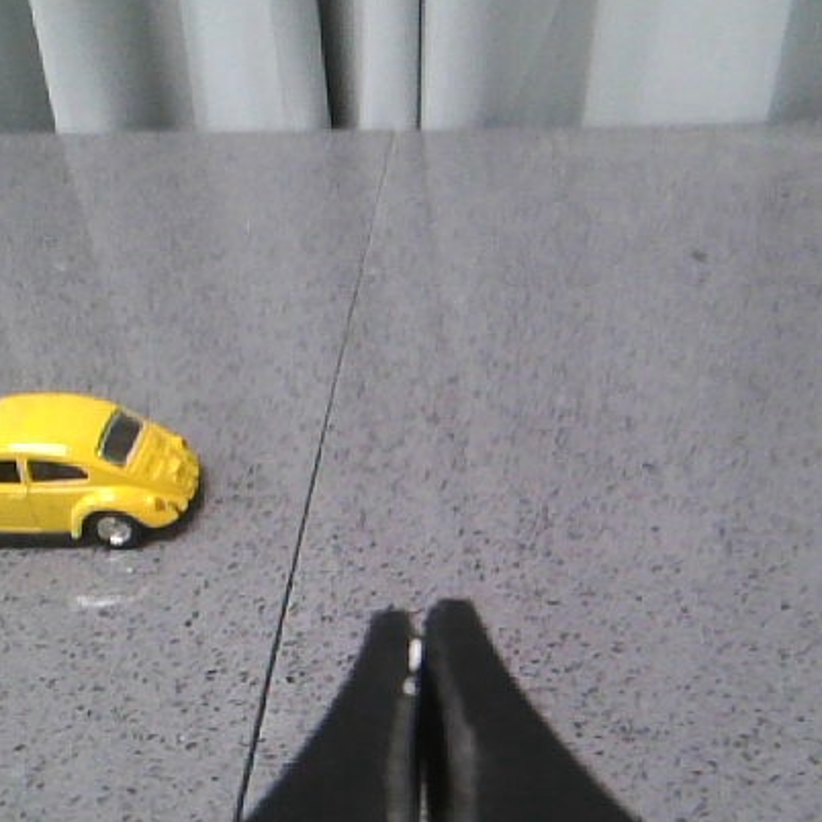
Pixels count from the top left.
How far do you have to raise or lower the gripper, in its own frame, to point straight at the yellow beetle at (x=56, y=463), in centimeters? down 6.1 centimeters
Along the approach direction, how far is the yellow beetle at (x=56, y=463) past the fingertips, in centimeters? 20.3 centimeters
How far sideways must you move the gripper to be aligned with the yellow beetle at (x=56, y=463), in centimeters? left 12.1 centimeters
